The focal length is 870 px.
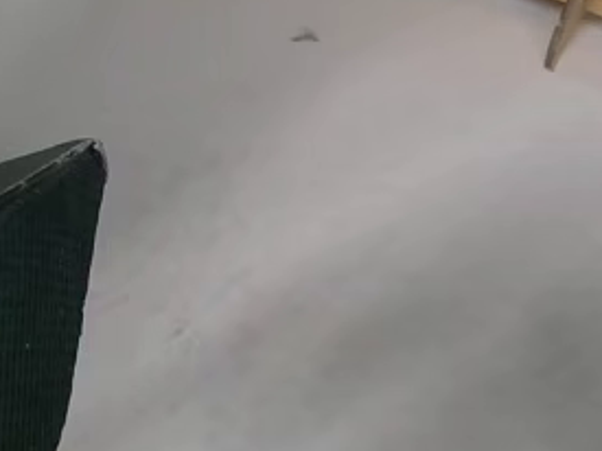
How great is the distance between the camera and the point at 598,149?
0.881ft

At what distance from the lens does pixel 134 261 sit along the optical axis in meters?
0.260

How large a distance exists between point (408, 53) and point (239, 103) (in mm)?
60

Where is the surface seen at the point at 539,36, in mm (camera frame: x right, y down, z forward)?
(83, -66, 294)

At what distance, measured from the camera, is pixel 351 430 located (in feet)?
0.759

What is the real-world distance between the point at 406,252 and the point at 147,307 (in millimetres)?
75

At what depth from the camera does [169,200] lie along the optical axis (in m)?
0.270

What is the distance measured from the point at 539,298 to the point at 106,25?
0.577 feet

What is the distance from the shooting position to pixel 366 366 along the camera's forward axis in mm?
240

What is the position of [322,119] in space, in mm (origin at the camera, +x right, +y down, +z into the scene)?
(7, -35, 281)

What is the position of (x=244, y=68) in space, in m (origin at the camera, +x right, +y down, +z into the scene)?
(-0.019, -0.054, 0.294)

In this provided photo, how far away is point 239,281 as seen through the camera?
25.5 centimetres

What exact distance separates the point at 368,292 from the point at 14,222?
0.180 m

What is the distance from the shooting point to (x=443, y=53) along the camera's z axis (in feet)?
0.958

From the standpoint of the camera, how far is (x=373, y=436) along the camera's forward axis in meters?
0.230

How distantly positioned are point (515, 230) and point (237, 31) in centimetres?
12.0

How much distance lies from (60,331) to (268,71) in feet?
0.704

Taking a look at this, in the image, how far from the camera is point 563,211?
0.847ft
